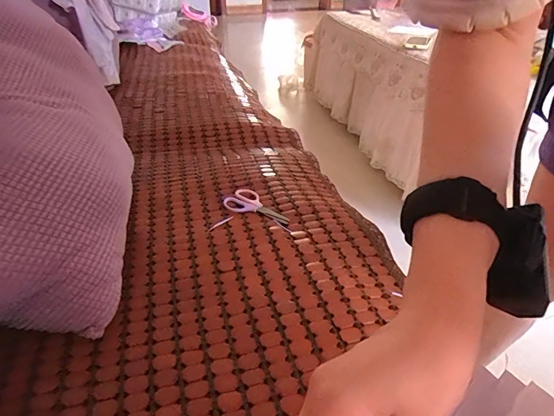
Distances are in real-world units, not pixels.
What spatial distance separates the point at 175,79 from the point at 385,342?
3.644ft

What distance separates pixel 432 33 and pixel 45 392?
63.19 inches

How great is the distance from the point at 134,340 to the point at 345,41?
5.266 ft

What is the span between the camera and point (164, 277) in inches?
19.84

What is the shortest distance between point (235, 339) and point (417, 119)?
1045 mm

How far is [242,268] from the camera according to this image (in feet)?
1.69

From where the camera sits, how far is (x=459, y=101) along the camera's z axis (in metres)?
0.26

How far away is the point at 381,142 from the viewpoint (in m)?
1.38

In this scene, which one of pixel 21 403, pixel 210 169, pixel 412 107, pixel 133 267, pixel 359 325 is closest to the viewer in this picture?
pixel 21 403

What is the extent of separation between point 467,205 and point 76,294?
375 mm

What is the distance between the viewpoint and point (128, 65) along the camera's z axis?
47.72 inches

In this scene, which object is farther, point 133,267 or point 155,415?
point 133,267

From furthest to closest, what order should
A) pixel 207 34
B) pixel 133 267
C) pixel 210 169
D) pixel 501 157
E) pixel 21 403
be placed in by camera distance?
pixel 207 34 → pixel 210 169 → pixel 133 267 → pixel 21 403 → pixel 501 157

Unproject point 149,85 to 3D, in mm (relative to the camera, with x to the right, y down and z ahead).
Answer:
(-376, -361, 1133)

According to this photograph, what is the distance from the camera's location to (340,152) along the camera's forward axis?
89.00 inches

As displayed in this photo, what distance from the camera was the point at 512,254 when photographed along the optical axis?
24.4 cm

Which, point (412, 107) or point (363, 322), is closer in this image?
point (363, 322)

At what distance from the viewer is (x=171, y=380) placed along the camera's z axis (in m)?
0.39

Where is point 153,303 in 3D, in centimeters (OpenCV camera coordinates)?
(-15.0, 11.7, 46.7)

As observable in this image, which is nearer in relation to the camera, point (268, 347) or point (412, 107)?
point (268, 347)

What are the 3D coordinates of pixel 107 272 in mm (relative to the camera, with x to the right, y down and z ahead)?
(-191, 73, 432)

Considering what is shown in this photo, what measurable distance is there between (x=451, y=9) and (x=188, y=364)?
0.38 m

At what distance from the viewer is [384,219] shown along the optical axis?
2103 millimetres
